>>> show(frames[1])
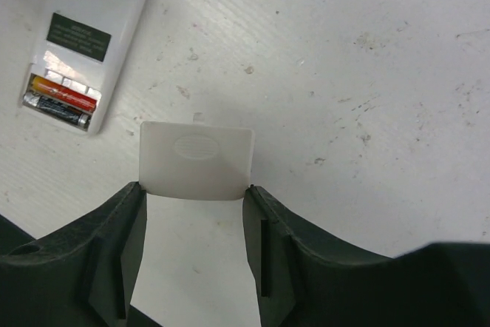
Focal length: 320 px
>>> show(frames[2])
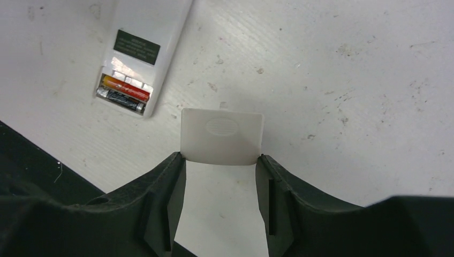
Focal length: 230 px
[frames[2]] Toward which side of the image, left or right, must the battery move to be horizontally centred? right
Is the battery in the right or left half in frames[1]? left
